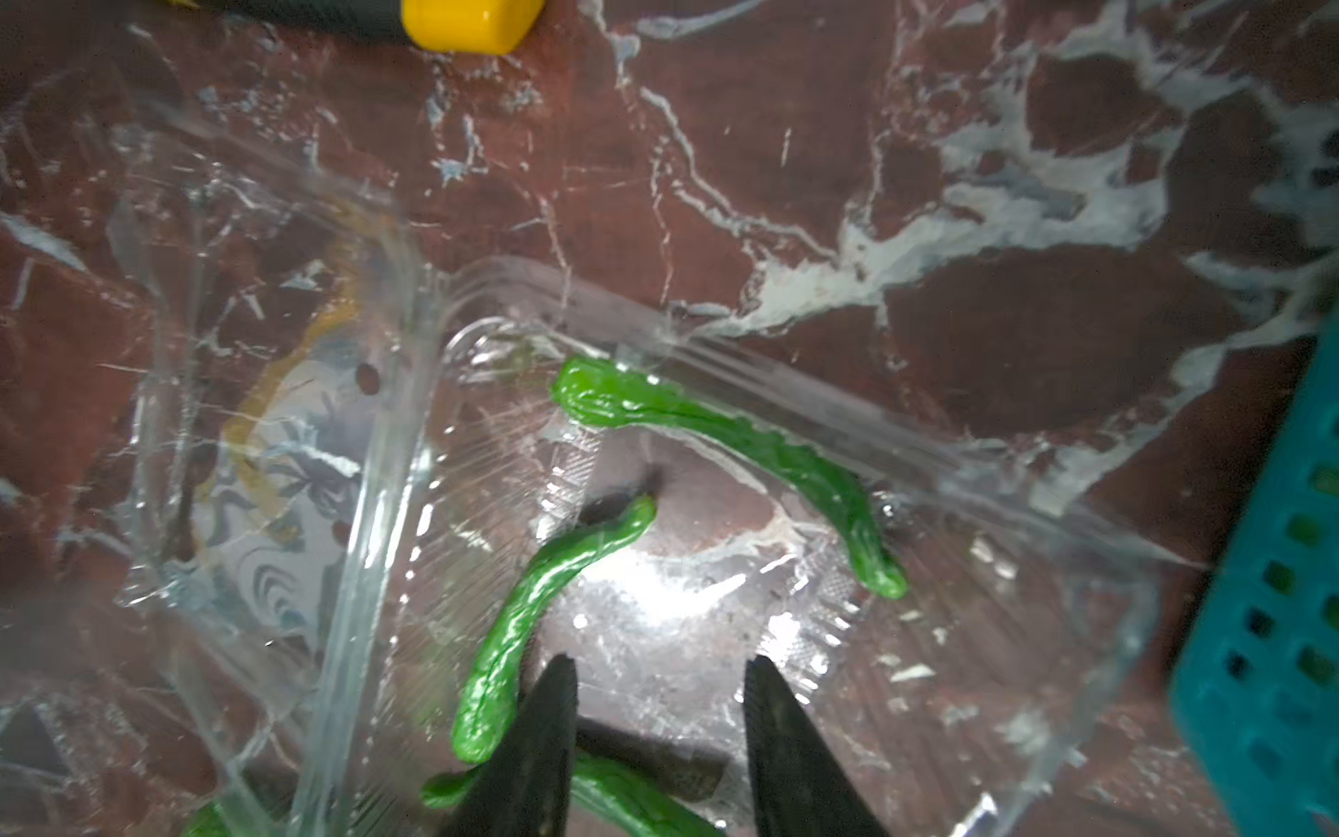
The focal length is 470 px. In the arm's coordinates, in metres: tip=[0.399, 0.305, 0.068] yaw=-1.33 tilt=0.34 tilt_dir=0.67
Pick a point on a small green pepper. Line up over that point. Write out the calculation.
Small green pepper: pixel (485, 713)
Spot straight below the gripper: (685, 559)
Gap right in the image ≈ -0.062 m
Gap up in the image ≈ -0.047 m
Image right, in the arm's axes = (cos(yaw), sin(yaw)) = (cos(-1.33), sin(-1.33)) = (0.238, -0.971)
Image up, in the arm's axes = (-sin(yaw), cos(yaw)) = (0.971, 0.238)
Move = gap right × image right + gap up × image up = -0.062 × (0.238, -0.971) + (-0.047) × (0.971, 0.238) = (-0.060, 0.049) m
Goal = tip + move = (0.399, 0.305) + (-0.060, 0.049) = (0.339, 0.354) m
Length of the move = √((-0.060)² + 0.049²) = 0.077 m
Lined up before the move (within 0.02 m)? 0.077 ≥ 0.02, so no
